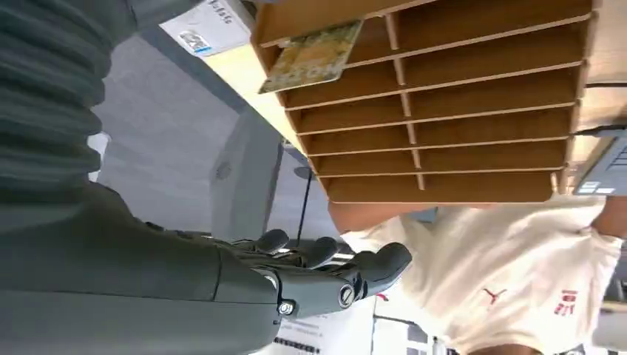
Operator: Need depth of the patterned yellow-green card from the camera. Use mm. It may not be in the frame, in which case answer null.
Robot: 182
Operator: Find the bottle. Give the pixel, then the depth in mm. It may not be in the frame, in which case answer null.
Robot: null
